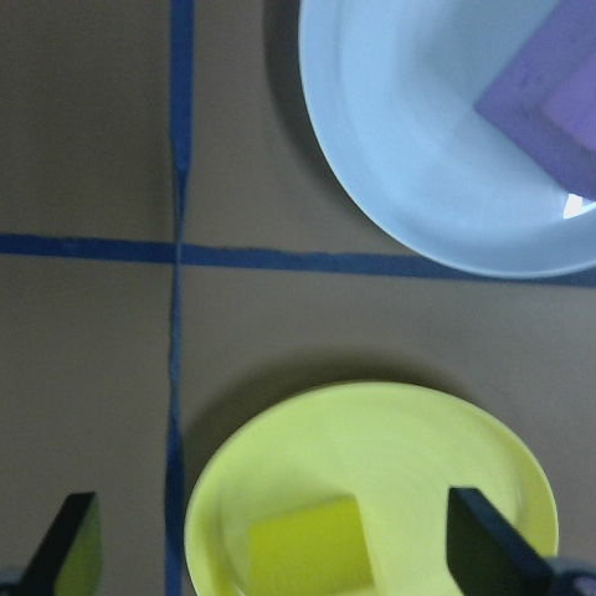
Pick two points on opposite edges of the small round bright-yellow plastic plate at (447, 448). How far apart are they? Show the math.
True size: about 17.5 cm
Opposite edges: (194, 489), (550, 489)
Size in the image = 550 - 194 = 356 px
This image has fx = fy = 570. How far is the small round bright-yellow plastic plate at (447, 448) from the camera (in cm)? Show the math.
Depth = focal length * true size / size in the image = 570 * 17.5 / 356 = 28.0 cm
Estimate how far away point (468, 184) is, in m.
0.249
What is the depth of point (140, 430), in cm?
30.2
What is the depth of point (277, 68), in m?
0.244
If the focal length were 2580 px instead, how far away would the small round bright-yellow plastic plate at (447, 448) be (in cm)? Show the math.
Depth = focal length * true size / size in the image = 2580 * 17.5 / 356 = 126.8 cm
